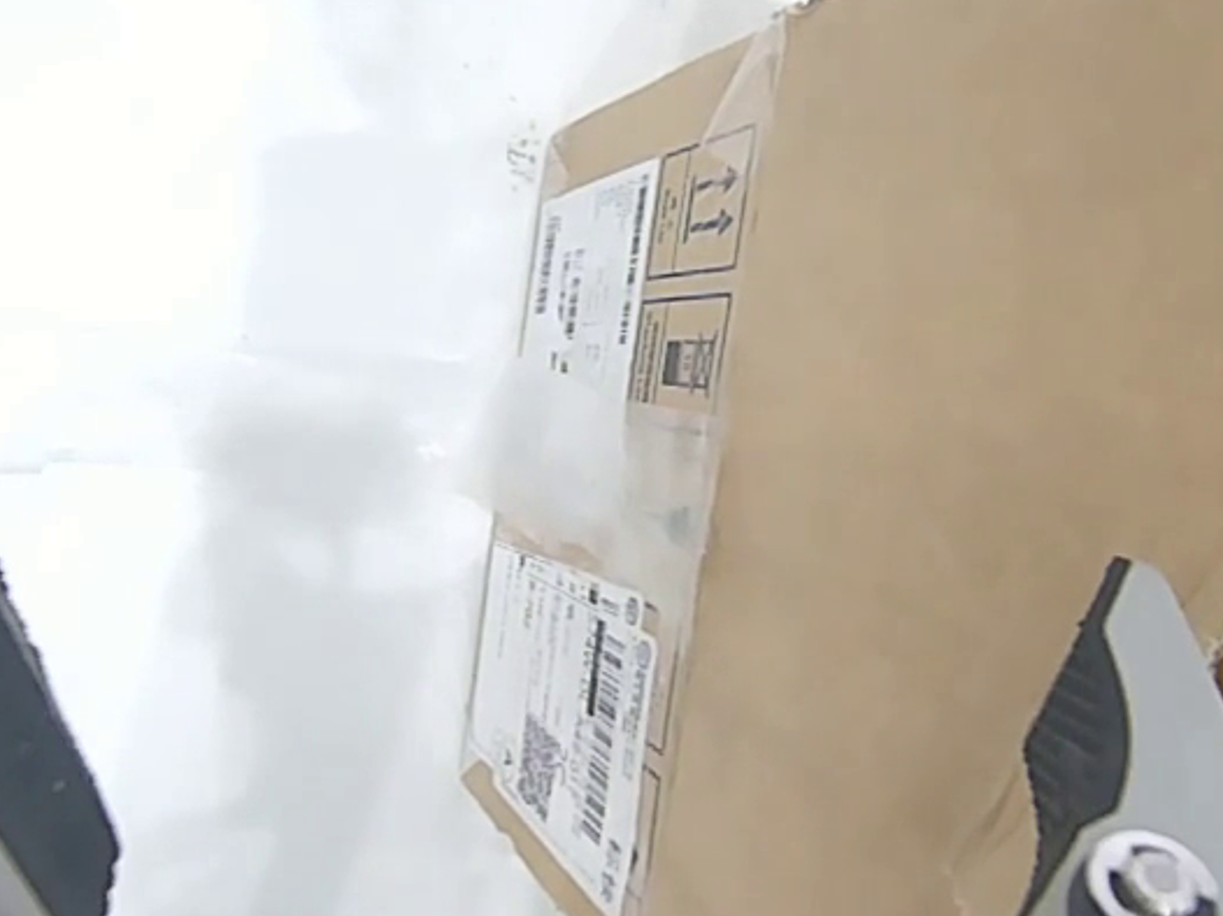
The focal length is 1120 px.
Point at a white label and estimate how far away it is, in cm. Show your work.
Pixel: (596, 238)
Endpoints: (572, 375), (602, 180)
Apparent span = √((602 - 572)² + (375 - 180)²) = 197 px
Physical span ≈ 6.0 cm
Distance from the camera = focal length · physical span / apparent span = 1120 · 6.0 / 197 = 34.1 cm
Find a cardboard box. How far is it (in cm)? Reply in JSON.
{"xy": [875, 247], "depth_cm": 21.3}
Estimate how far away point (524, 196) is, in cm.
39.1
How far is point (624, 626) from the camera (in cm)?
29.1
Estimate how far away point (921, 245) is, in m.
0.202
